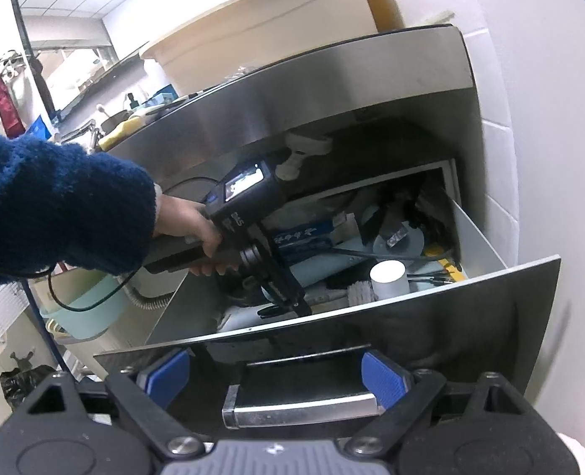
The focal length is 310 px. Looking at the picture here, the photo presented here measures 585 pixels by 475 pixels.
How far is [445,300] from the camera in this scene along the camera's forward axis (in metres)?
0.188

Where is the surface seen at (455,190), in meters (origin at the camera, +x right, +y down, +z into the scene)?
(0.236, -0.074, 0.408)

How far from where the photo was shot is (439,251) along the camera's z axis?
41.8 cm

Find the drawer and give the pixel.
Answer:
[404, 312]

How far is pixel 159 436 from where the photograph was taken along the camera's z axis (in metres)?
0.051

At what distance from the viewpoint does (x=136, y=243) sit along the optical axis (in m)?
0.291

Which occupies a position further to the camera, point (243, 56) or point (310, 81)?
point (243, 56)

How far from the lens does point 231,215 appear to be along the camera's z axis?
0.975 feet

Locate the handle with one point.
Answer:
[299,408]

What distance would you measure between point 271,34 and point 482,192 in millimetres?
406

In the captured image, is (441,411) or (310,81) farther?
(310,81)

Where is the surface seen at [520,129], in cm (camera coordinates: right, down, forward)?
(20.5, -10.6, 21.4)

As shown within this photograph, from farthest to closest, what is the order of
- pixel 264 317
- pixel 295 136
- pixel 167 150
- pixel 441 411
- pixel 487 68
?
pixel 295 136 > pixel 264 317 > pixel 167 150 > pixel 487 68 > pixel 441 411

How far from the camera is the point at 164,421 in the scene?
5.7 centimetres

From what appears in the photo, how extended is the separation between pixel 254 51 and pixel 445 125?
330mm

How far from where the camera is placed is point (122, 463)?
0.130 ft

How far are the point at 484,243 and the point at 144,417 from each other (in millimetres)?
332

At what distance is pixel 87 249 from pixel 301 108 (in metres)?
0.262

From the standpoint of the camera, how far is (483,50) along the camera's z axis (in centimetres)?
21.9
